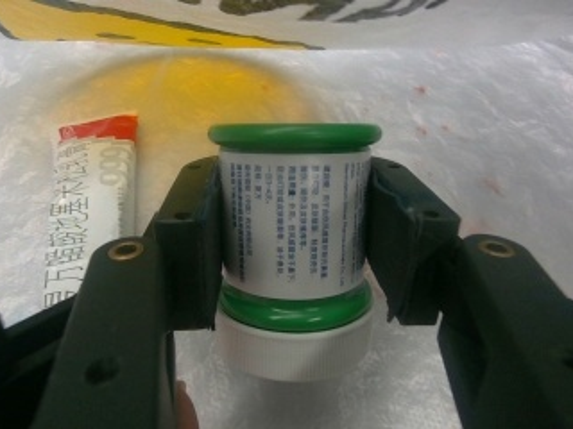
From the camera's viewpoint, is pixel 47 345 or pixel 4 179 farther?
pixel 4 179

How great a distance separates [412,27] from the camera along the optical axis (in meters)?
0.210

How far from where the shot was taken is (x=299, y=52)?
19.1 centimetres

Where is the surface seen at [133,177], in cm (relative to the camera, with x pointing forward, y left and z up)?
(13.3, 5.3, 1.3)

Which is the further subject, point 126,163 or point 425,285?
point 126,163

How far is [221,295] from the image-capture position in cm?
9.5

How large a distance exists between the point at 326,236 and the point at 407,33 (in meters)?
0.166

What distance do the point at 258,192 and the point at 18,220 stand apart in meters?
0.089

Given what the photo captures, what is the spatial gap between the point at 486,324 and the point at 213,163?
0.072 m

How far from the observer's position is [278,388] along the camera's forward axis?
0.344 ft

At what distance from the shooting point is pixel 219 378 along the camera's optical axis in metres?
0.104

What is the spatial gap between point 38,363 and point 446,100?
0.183 m

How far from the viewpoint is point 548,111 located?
18.4 centimetres

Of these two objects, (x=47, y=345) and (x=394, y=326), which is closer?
(x=47, y=345)

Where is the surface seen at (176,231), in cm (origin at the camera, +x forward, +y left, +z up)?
(7.5, 2.1, -0.3)

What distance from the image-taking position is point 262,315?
89mm

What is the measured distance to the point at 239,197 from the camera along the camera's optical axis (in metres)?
0.091
